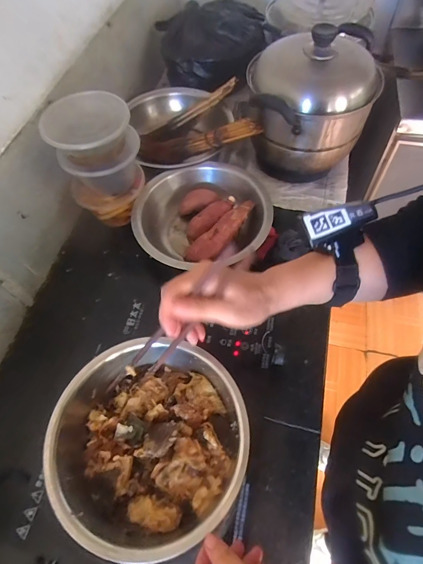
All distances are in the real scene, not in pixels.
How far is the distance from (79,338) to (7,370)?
123mm

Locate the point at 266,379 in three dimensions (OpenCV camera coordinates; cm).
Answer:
(8.8, 15.6, 55.1)

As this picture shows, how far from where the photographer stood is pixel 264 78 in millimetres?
627

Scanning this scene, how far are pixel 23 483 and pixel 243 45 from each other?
3.188ft

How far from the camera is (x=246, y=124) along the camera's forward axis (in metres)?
0.651

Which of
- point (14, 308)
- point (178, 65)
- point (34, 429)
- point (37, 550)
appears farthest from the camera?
point (178, 65)

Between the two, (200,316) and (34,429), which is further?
(34,429)

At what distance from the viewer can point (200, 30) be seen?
81.7cm

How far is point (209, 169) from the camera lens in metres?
0.708

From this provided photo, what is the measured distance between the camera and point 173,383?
46.3 cm

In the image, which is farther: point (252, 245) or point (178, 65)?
point (178, 65)

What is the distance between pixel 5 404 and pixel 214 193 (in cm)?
52.9

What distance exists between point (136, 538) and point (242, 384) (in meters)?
0.245

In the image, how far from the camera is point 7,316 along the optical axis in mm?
577

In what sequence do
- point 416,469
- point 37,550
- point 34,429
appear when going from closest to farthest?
point 416,469 < point 37,550 < point 34,429

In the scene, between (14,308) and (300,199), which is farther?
(300,199)

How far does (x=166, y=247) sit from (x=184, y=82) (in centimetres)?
47.7

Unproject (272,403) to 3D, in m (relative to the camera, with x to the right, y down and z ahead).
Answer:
(0.094, 0.188, 0.534)

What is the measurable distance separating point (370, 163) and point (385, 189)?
11.21 inches

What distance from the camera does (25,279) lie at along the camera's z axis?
0.605 metres

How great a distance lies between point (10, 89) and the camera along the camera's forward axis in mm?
511

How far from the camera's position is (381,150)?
1186 mm

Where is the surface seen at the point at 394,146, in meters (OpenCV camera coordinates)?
(0.465, -0.343, 0.874)
